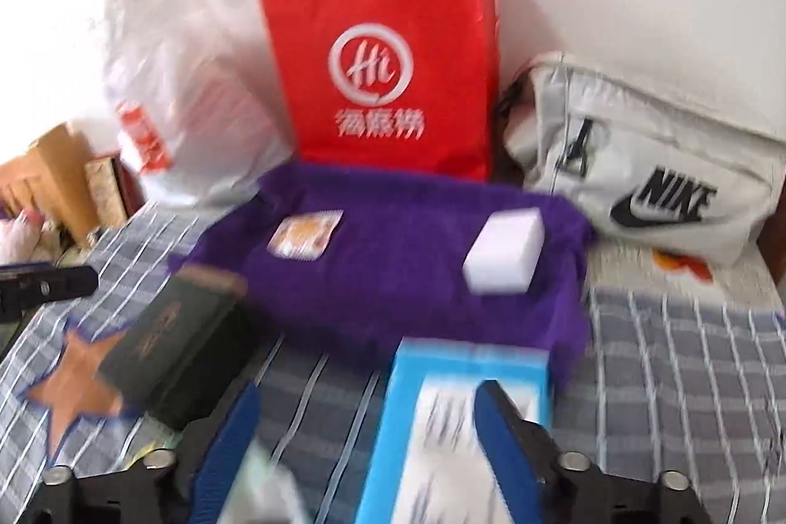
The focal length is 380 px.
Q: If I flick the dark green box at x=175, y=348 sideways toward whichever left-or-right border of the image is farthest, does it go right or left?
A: right
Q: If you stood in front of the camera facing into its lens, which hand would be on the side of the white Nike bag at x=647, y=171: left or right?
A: left
